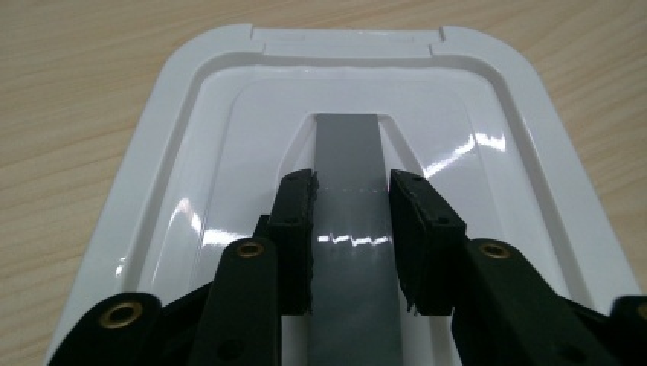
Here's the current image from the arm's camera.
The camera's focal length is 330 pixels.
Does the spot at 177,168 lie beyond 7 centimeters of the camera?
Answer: Yep
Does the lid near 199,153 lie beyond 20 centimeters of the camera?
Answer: Nope
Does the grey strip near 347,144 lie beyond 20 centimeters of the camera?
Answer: Nope
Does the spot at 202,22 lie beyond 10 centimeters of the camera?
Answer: Yep
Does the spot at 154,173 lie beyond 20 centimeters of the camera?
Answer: Nope
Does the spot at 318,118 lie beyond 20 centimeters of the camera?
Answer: Nope
